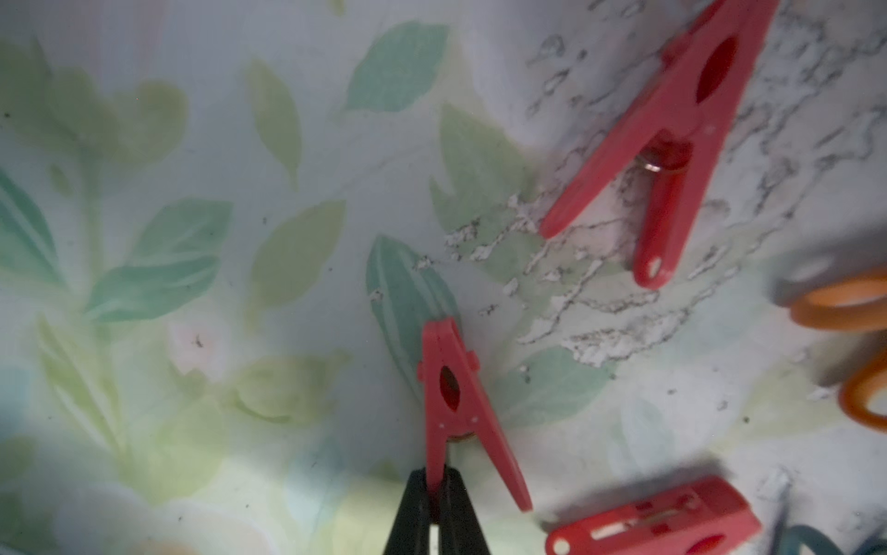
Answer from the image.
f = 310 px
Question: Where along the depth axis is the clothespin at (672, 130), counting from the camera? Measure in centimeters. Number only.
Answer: 6.5

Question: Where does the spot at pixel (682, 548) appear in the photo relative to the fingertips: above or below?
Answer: below

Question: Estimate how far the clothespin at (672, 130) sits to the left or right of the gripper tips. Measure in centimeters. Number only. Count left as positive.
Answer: -5.0

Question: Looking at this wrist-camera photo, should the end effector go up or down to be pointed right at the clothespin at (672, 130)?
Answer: up

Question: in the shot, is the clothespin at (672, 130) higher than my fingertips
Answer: yes

